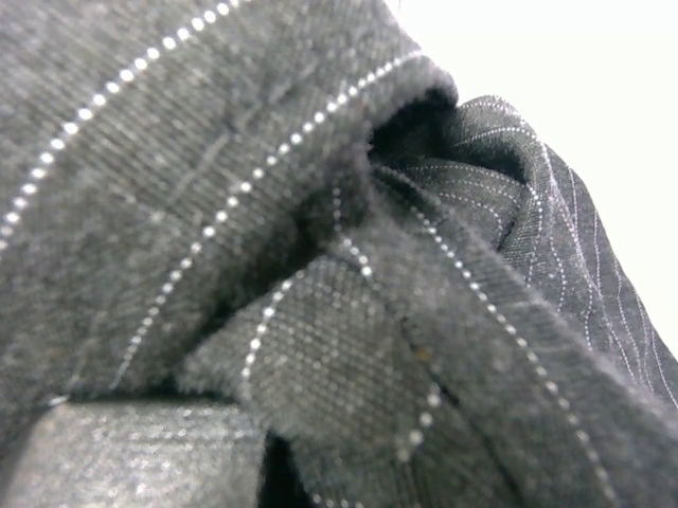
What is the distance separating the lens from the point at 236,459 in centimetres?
3.1

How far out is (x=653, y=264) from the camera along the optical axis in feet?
1.639

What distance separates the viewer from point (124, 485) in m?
0.029

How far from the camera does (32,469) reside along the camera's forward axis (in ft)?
0.098

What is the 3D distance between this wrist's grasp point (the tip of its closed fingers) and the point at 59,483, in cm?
12.1

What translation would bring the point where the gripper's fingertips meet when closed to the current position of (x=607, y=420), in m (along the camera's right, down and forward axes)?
(0.022, -0.007, -0.117)

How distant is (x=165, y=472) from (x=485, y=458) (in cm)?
2.3

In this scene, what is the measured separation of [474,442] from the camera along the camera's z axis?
0.102ft

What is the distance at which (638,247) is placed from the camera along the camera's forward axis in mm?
509

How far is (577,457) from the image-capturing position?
0.030m

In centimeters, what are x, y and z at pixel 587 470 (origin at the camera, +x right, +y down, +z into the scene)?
(1.8, 1.5, 3.0)

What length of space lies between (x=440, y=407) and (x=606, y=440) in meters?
0.012

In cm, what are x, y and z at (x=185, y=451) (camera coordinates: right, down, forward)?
(-1.2, 1.4, 3.1)

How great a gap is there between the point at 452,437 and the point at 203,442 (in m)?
0.019

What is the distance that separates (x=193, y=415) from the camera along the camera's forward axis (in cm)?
3.3

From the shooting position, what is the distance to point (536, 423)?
32mm

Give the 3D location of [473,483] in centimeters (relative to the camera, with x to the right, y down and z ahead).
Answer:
(0.9, 1.6, 2.9)

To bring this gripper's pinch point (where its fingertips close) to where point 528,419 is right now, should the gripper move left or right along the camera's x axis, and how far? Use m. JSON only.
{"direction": "right", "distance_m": 0.016}
